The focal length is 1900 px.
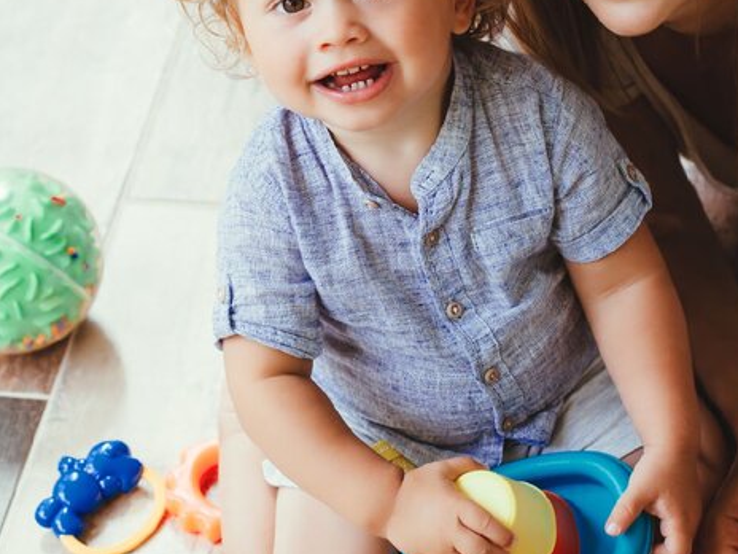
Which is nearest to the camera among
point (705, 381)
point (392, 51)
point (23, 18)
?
point (392, 51)

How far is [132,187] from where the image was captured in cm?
179

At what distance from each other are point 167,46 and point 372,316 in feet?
2.04

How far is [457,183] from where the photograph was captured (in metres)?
1.32

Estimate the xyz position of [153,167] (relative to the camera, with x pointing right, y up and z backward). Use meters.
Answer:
(-0.21, 0.10, -1.80)

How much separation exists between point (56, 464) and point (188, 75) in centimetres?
46

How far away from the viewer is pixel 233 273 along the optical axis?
53.0 inches

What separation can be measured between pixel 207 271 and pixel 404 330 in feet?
1.23

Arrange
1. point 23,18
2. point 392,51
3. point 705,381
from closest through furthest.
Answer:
point 392,51 → point 705,381 → point 23,18

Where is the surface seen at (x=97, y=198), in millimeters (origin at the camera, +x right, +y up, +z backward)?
(-256, 74, -1786)

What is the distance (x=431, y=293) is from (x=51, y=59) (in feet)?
2.30

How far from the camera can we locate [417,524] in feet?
4.35

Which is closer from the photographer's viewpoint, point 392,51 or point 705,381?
point 392,51

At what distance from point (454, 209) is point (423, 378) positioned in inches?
6.1

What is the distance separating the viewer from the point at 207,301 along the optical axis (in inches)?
66.8

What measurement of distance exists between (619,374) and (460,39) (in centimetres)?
27

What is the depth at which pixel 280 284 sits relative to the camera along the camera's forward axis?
135 cm

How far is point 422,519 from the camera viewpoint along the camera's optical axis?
132 centimetres

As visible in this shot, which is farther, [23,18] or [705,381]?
[23,18]

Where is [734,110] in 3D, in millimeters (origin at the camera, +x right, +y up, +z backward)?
(297, 136, -1558)

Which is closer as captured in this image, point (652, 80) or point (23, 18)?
point (652, 80)

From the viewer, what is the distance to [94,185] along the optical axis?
1.80m

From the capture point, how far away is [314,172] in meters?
1.34
